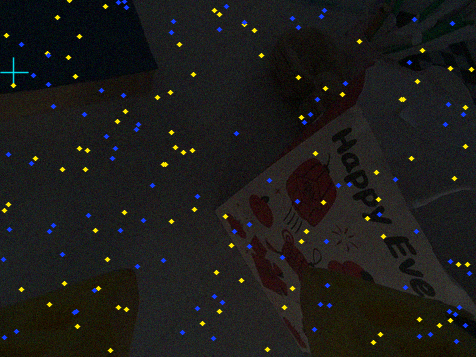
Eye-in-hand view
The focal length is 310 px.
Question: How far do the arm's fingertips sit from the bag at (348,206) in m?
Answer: 0.154

